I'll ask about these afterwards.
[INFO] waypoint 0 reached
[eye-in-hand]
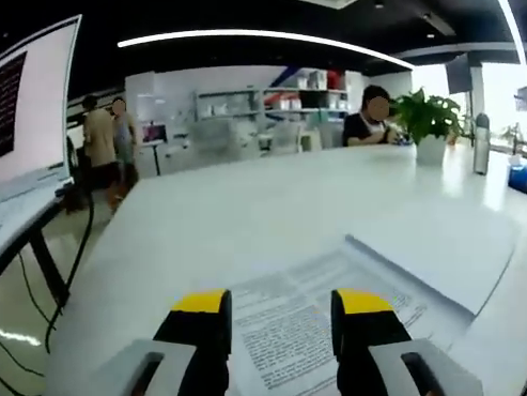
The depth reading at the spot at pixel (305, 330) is 17.9 centimetres.
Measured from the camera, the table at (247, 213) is 47.2 centimetres away.
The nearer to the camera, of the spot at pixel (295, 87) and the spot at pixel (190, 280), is the spot at pixel (190, 280).
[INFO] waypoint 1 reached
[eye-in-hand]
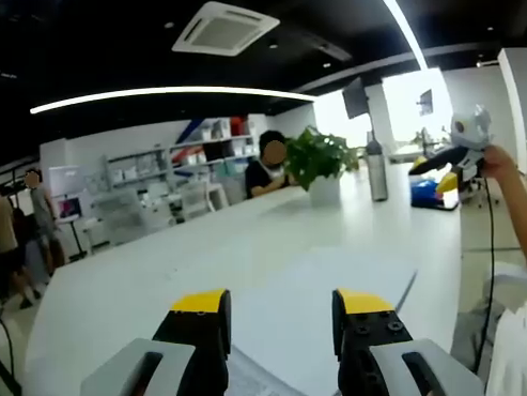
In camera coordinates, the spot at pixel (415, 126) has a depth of 407.1 centimetres.
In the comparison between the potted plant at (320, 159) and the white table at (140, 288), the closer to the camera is the white table.
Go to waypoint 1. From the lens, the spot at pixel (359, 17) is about 246.7 centimetres away.
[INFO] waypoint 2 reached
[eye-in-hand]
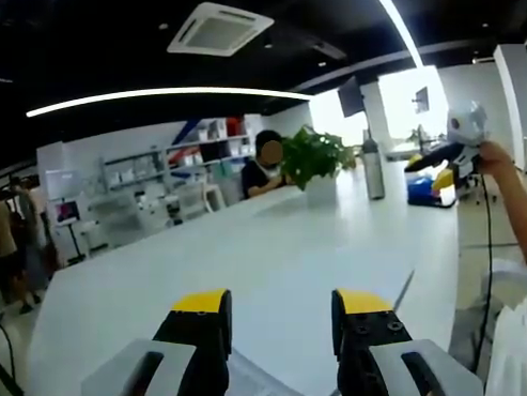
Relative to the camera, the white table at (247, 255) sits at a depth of 59.9 centimetres.
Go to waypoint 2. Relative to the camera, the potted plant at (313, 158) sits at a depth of 87.3 centimetres.
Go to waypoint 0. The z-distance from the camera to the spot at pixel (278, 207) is 48.1 centimetres.
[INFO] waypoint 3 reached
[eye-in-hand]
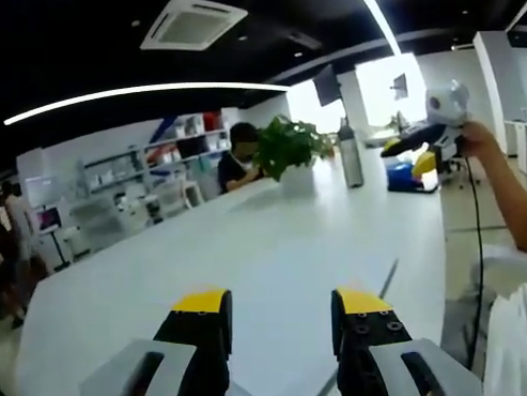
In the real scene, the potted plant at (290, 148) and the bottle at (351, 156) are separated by 23.5 centimetres, point to point.
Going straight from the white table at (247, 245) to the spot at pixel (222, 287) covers 17.7 centimetres.
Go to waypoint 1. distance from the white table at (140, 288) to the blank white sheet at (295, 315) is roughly 40.8 centimetres
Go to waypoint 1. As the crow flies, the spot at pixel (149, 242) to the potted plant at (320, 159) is 83.9 centimetres.
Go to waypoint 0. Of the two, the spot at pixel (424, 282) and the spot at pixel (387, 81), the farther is the spot at pixel (387, 81).
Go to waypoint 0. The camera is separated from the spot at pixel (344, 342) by 6.6 centimetres.
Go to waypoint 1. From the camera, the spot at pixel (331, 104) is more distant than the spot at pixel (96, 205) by 419.0 centimetres.
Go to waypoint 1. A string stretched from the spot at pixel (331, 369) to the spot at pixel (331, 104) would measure 633.2 centimetres.
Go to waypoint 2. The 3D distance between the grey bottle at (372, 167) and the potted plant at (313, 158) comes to 23.7 centimetres.
